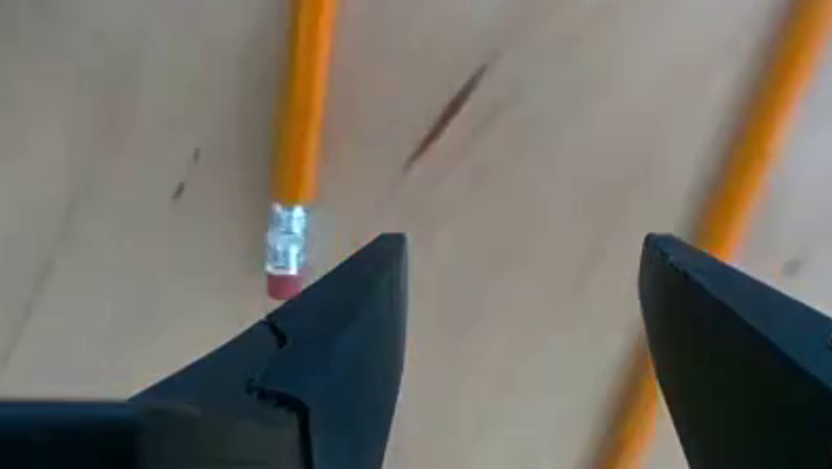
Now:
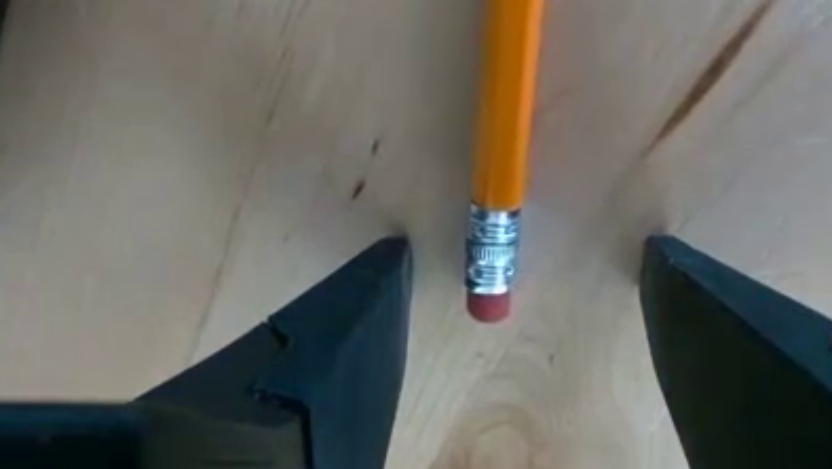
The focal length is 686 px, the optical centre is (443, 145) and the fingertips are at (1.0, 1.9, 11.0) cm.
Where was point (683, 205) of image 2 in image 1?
[429, 209]
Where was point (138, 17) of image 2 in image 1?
out of view
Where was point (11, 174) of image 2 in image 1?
out of view
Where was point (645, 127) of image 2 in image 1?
[400, 149]
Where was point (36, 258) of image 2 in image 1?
out of view
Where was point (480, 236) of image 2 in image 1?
[279, 226]
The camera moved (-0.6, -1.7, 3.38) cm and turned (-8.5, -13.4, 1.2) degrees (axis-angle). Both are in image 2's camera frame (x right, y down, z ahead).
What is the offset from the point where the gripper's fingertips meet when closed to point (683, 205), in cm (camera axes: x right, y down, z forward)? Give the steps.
Same point in image 1: (429, 209)
Lens distortion: small
With the camera's turn undone = (429, 209) rotated by (8.5, 13.4, -1.2) degrees = (592, 105)
Disparity in y = 105 − 205 = -100 px
Pixels from centre = 105 − 145 = -40 px
Depth = (focal length × move down − pixels from centre × move ahead) / disparity = (686 × (-1.7) − (-40) × 3.38) / (-100) = (-1166.2 − (-135.2)) / (-100) = -1031 / (-100) = 10.3 cm
Right of the camera = (x − centre x) × depth / focal length = (683 − 443) × 10.3 / 686 = 3.6 cm
Down from the camera = (y − centre y) × depth / focal length = (205 − 145) × 10.3 / 686 = 0.9 cm
From the fingertips = (right, down, depth) − fingertips = (3.6, 0.9, 10.3) − (1.0, 1.9, 11.0) = (2.6, -1.0, -0.7) cm
Between the fingers? maybe
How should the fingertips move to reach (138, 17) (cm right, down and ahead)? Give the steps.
Same point in image 1: out of view, so can't triangulate
Depth ≈ 9.5 cm
Right of the camera = (x − centre x) × depth / focal length = (138 − 443) × 9.5 / 686 = -4.2 cm
Down from the camera = (y − centre y) × depth / focal length = (17 − 145) × 9.5 / 686 = -1.8 cm
From the fingertips = (right, down, depth) − fingertips = (-4.2, -1.8, 9.5) − (1.0, 1.9, 11.0) = (-5.2, -3.7, -1.5) cm
Between the fingers? no
